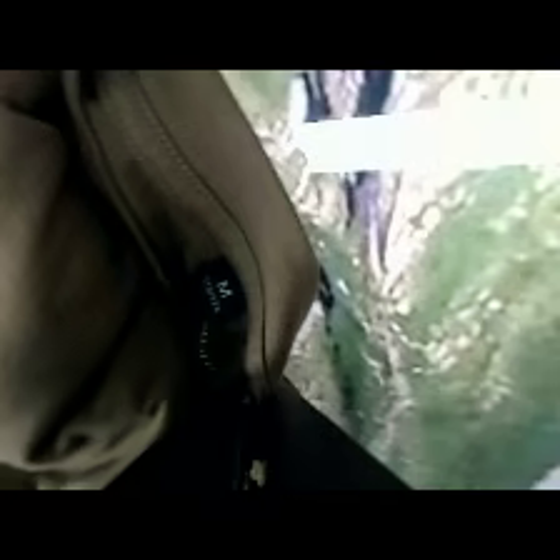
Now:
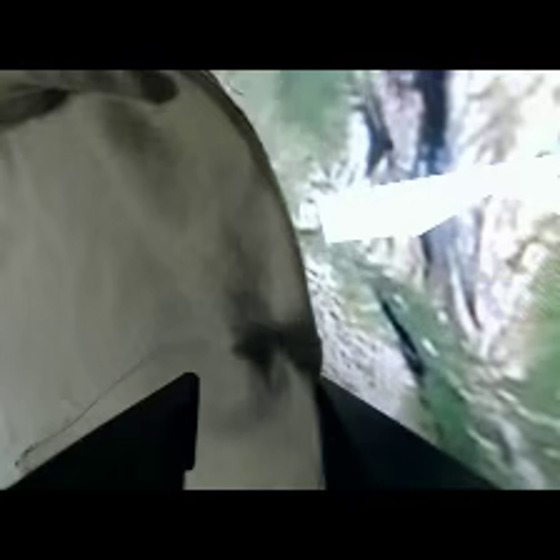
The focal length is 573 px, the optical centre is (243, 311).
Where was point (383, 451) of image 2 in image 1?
on the gripper
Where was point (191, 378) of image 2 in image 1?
moved
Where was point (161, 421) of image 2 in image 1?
on the gripper
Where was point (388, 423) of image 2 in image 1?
on the gripper
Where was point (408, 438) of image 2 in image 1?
on the gripper
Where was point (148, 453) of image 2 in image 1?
on the gripper
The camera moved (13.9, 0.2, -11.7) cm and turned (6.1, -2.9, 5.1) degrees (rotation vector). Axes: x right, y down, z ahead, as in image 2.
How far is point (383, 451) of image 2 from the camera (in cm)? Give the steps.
Match in image 1: it moves with the camera, so can't triangulate
Depth ≈ 13.6 cm
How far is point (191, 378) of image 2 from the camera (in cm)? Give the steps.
Match in image 1: it moved, so can't triangulate
Depth ≈ 18.6 cm
